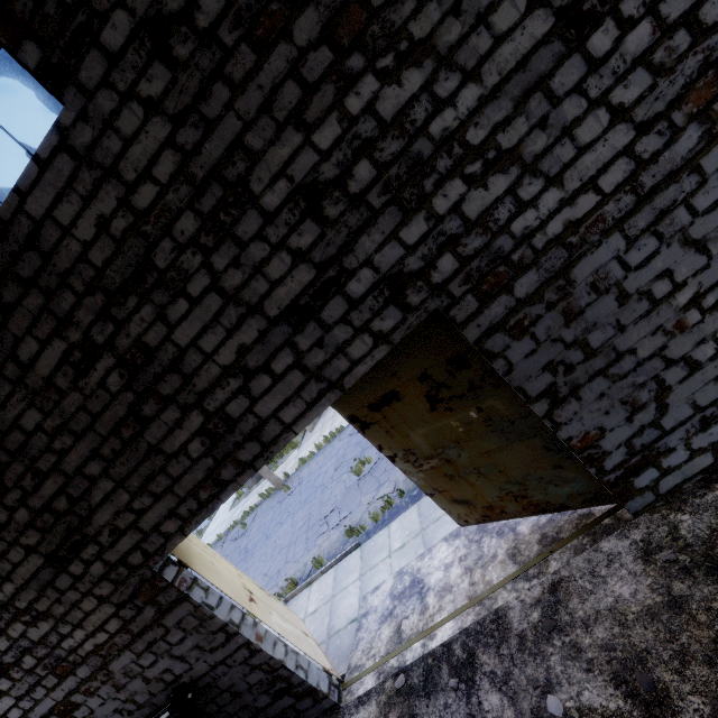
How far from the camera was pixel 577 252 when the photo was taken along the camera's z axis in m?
3.80

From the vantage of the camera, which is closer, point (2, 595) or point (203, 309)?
point (203, 309)

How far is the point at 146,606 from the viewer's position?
5484 millimetres

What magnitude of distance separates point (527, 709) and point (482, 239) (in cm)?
526

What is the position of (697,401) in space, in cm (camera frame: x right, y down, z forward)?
(397, 49, 421)

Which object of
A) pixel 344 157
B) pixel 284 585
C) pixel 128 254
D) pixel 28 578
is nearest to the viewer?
pixel 344 157

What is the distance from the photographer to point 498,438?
516 centimetres

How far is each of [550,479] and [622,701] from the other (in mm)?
2355

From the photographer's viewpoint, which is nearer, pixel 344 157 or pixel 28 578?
pixel 344 157

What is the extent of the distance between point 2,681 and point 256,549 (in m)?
9.74

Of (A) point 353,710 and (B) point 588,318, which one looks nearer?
(B) point 588,318

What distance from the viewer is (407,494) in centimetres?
983

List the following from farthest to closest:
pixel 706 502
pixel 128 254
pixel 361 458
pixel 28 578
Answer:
pixel 361 458, pixel 28 578, pixel 706 502, pixel 128 254

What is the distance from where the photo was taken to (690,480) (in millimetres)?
4512

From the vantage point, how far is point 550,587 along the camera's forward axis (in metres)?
4.88

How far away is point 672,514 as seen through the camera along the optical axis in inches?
175

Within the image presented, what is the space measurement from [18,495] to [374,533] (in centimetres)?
749

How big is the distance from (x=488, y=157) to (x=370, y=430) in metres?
4.32

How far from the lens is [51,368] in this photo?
4414mm

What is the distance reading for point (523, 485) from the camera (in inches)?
218

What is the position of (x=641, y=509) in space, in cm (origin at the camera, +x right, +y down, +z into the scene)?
(366, 196, 466)

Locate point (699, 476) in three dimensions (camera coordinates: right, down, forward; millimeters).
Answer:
(4257, 1466, 4488)

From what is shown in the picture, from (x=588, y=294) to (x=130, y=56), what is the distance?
521 cm
